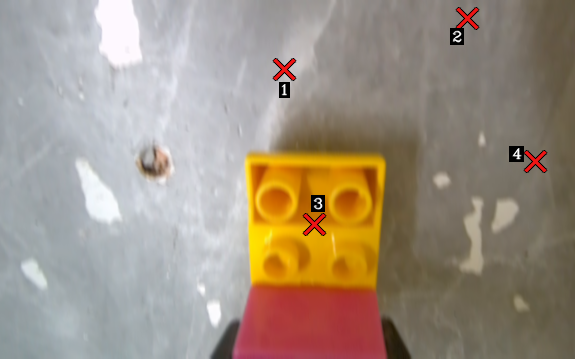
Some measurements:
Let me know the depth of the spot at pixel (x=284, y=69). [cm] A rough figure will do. 9cm from the camera.
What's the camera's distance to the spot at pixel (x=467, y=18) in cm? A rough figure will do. Its depth is about 9cm.
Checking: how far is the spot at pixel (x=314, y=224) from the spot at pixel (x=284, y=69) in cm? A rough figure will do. I get 4cm.
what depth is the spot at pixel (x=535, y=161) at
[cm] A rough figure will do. 10cm from the camera.
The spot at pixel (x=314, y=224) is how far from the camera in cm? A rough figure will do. The camera is 8cm from the spot at pixel (x=314, y=224).
